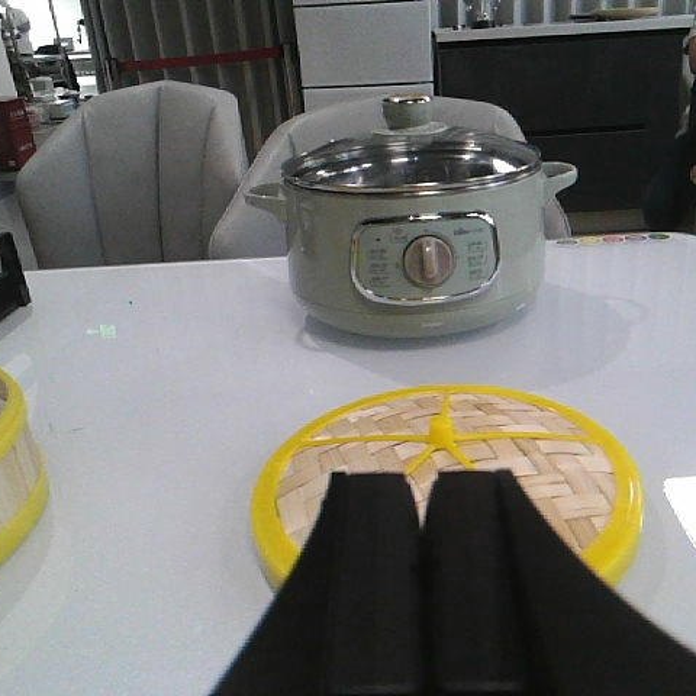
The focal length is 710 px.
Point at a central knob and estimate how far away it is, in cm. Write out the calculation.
Location: (427, 257)
Endpoints: (403, 261), (454, 261)
Apparent span = 454 - 403 = 51 px
Actual span ≈ 4.1 cm
Distance from the camera = focal length × actual span / apparent span = 710 × 4.1 / 51 = 57.1 cm
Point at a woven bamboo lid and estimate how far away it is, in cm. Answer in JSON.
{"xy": [424, 431], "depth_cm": 42.7}
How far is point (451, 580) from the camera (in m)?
0.091
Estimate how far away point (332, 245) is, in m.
0.587
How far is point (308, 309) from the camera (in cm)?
63.9
